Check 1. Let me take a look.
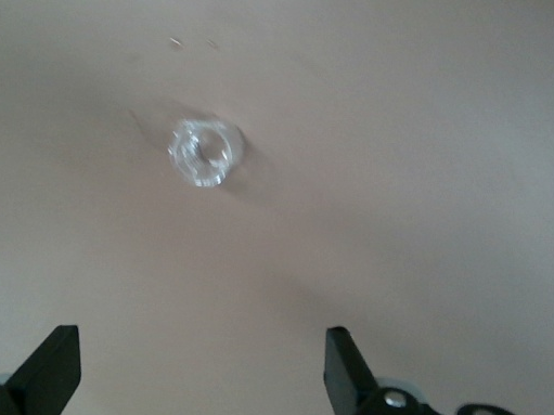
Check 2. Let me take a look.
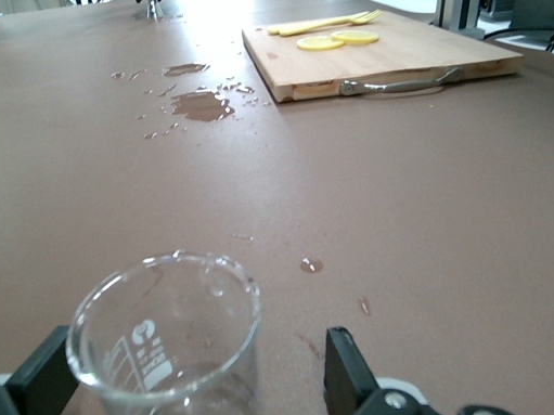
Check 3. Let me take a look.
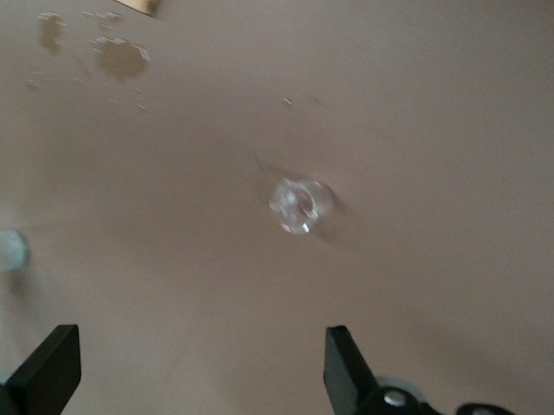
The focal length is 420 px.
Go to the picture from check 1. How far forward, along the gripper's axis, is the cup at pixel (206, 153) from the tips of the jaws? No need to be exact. 22 cm.
